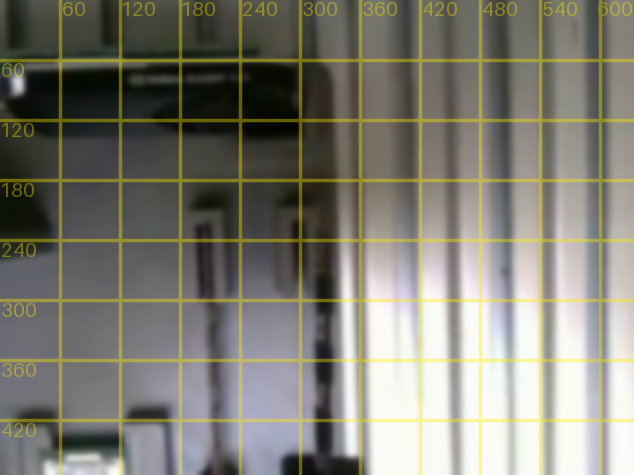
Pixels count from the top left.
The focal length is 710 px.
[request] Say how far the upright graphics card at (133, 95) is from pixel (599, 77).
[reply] Around 7.5 in, point to point.
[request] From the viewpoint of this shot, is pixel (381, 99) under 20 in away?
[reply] yes
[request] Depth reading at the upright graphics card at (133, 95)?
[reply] That's 8.3 in.
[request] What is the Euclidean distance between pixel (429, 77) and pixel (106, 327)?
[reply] Around 6.6 in, point to point.
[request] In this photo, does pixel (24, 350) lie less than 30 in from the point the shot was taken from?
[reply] yes
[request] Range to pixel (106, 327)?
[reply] It's 11.2 in away.
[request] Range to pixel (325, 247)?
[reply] The depth is 11.1 in.
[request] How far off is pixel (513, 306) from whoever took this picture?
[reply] Somewhere near 11.8 in.
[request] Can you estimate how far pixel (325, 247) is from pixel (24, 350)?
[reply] Approximately 5.2 in.
